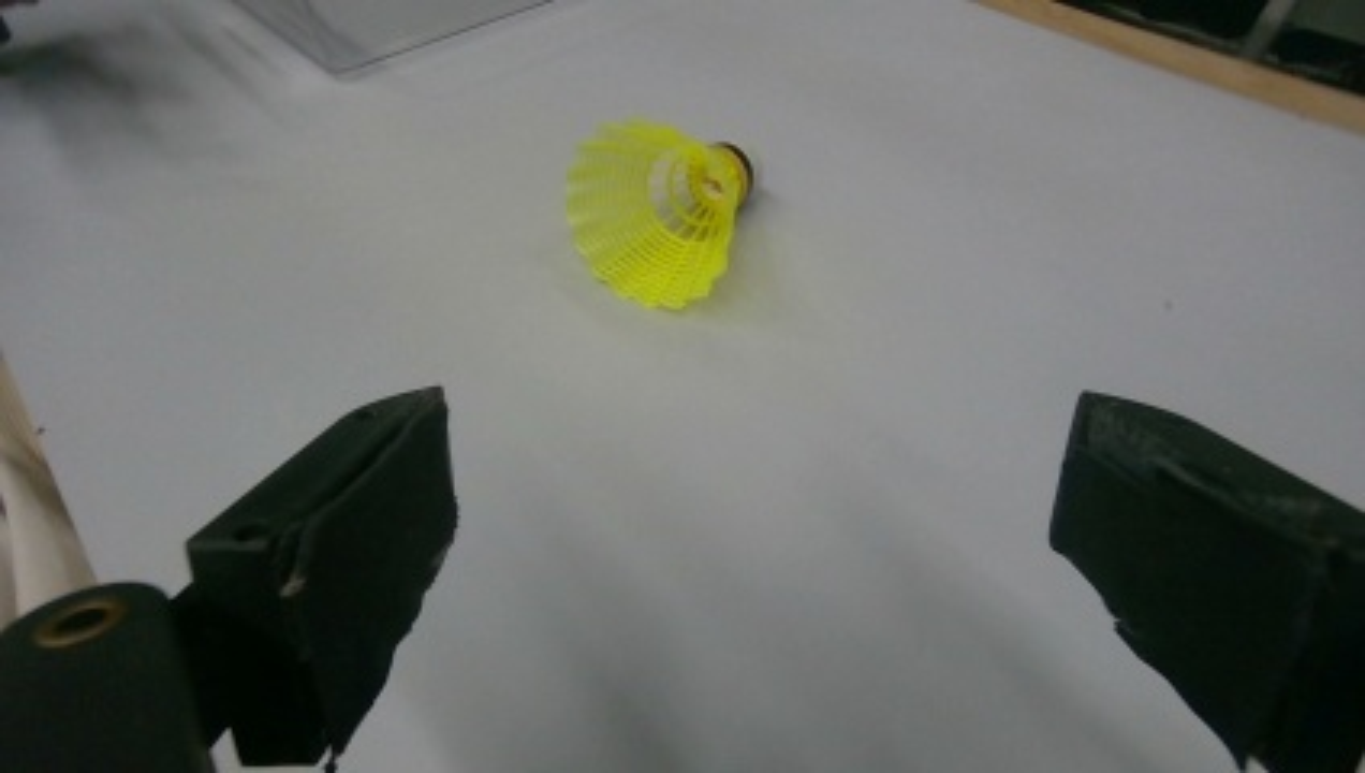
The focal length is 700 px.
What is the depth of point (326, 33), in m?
0.388
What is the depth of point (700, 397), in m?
0.224
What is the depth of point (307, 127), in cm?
33.0
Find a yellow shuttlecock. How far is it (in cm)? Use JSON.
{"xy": [658, 210], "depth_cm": 26.4}
